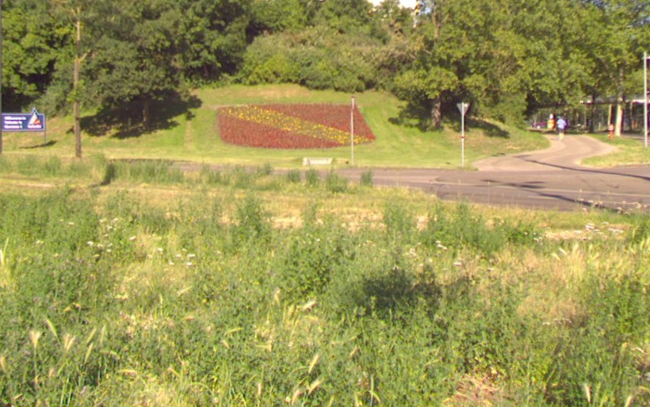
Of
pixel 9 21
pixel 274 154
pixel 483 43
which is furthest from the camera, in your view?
pixel 9 21

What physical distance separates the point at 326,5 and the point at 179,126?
2062cm

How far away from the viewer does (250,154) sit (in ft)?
136

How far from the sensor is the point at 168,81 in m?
43.3

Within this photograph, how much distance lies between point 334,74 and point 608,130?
24132 millimetres

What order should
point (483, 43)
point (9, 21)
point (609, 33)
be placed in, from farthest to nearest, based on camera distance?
point (609, 33) → point (9, 21) → point (483, 43)

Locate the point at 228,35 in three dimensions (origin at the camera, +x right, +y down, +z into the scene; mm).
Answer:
(-6563, -11136, 52725)

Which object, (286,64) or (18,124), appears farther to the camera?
(286,64)

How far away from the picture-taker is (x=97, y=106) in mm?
51971

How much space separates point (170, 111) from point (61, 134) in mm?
7139

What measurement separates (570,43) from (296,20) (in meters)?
26.2

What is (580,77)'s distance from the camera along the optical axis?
228 ft

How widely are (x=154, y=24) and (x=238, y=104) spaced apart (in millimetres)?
9616

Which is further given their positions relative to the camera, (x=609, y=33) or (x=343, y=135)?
(x=609, y=33)

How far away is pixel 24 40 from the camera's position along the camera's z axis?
2078 inches

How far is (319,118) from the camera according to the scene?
48415 mm

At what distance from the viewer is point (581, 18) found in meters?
74.3

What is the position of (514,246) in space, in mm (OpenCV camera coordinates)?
(2122, 450, 9247)

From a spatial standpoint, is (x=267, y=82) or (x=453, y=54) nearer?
(x=453, y=54)

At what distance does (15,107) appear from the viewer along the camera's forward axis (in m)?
54.3

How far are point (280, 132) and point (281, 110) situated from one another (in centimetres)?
436

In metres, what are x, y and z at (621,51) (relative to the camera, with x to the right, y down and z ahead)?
(25.19, -12.65, 68.65)

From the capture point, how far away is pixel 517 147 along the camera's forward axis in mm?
49546
